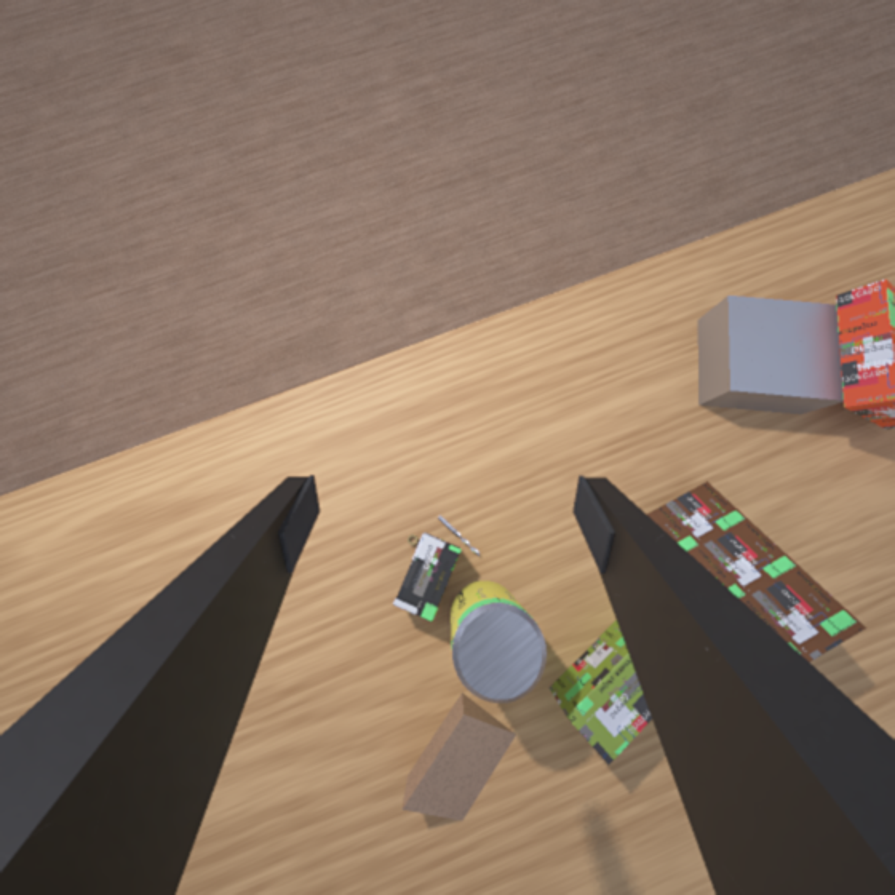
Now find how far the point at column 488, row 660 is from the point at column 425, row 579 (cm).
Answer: 10.2
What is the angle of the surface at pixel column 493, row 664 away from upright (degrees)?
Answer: 90
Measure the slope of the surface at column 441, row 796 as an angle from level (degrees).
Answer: 37
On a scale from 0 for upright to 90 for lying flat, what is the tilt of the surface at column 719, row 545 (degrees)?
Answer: 60
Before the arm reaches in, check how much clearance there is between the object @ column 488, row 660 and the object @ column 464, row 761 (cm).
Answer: 4.0
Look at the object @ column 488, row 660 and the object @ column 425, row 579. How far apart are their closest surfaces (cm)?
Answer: 1.4
